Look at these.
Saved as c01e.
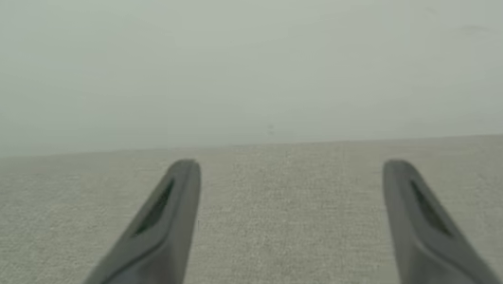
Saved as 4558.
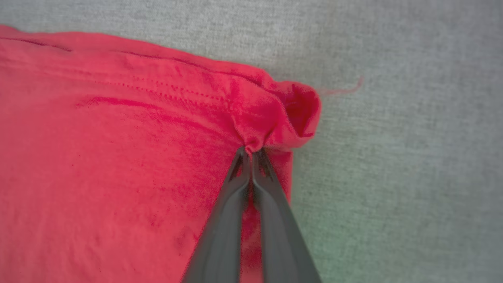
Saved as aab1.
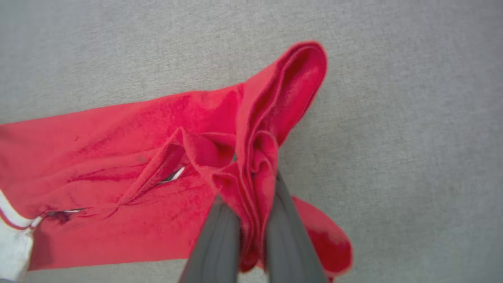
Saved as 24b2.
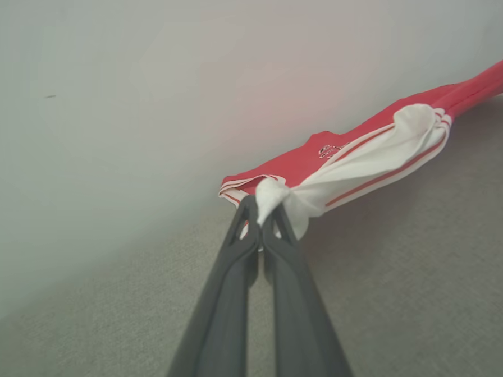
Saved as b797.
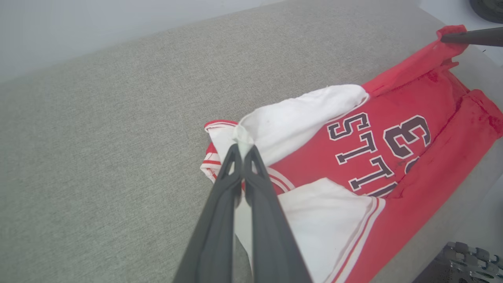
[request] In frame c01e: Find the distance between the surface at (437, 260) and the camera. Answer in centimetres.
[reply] 7.7
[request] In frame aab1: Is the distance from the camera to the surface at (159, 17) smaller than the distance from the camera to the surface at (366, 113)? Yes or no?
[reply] no
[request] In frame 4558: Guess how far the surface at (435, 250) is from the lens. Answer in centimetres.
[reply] 10.1
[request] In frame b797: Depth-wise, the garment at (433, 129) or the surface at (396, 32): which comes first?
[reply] garment at (433, 129)
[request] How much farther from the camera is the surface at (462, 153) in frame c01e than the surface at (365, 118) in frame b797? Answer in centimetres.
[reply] 15.0
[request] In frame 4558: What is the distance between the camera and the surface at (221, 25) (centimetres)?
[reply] 10.3
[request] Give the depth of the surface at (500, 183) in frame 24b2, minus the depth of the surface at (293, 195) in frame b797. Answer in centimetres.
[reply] 3.6
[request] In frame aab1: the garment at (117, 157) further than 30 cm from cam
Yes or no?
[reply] no
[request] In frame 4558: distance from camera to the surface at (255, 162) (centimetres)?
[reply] 9.3
